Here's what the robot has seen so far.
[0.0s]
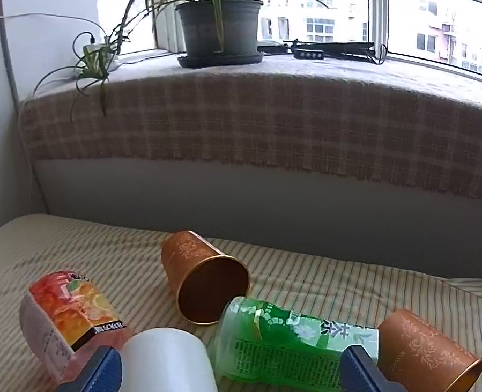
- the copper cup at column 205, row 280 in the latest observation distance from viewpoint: 31.1 cm
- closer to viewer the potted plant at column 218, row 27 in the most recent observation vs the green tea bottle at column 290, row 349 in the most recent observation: the green tea bottle
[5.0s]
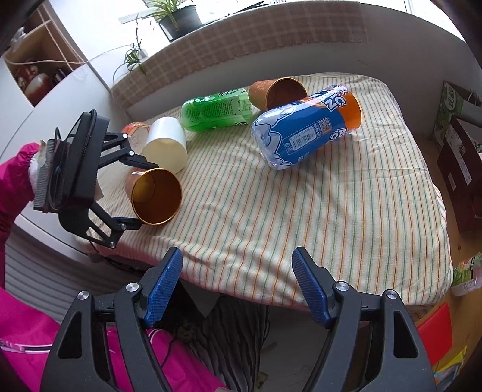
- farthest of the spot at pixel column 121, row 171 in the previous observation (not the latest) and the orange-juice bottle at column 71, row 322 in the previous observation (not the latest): the spot at pixel column 121, row 171 in the previous observation (not the latest)
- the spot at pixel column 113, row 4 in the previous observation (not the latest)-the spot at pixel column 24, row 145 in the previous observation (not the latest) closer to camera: the spot at pixel column 24, row 145 in the previous observation (not the latest)
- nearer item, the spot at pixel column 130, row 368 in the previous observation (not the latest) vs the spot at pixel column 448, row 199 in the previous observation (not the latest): the spot at pixel column 130, row 368 in the previous observation (not the latest)
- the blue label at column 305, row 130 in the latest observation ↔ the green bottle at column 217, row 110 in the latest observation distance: 16.7 cm
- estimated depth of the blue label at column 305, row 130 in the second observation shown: 16.5 cm
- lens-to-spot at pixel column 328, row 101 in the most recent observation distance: 16.2 cm
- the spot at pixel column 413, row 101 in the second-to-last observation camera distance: 36.1 cm
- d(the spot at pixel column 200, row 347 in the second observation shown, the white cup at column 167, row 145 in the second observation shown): 37.5 cm
